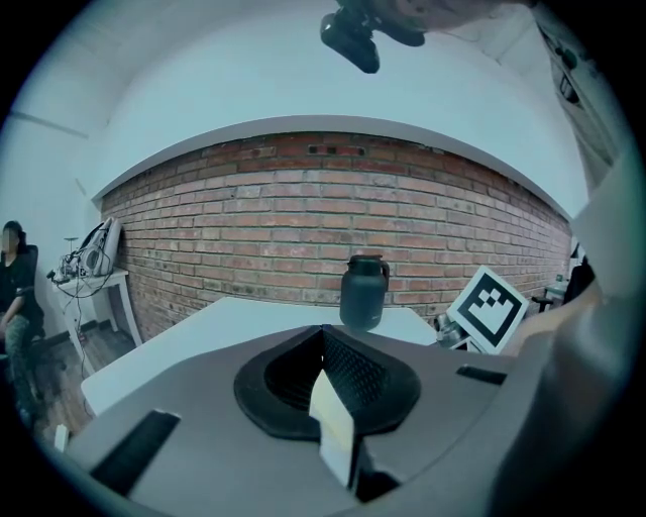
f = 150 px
From the camera's point of view, is point x=330, y=167 more than 10 inches away?
1. No
2. Yes
-> 2.
Depth reading at point x=189, y=326?
1. 9.2 inches
2. 13.7 inches
3. 20.6 inches
-> 2.
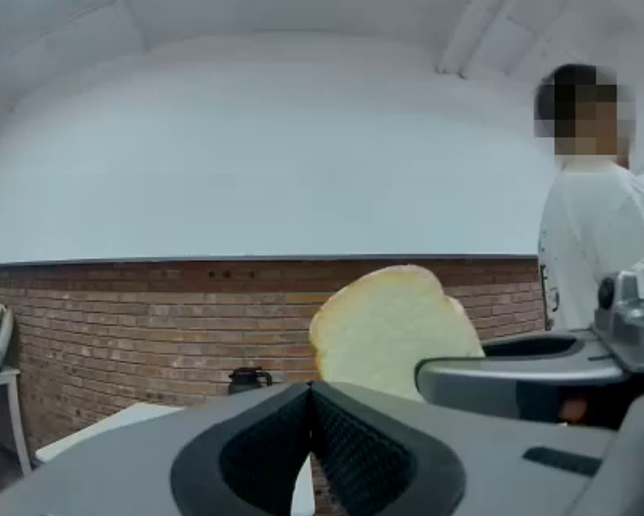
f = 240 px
From the camera's point of view, is point x=379, y=66 more than 40 inches away?
1. No
2. Yes
-> 2.
Depth reading at point x=139, y=192?
1. 56.3 inches
2. 125.5 inches
3. 37.8 inches
4. 84.1 inches
-> 3.
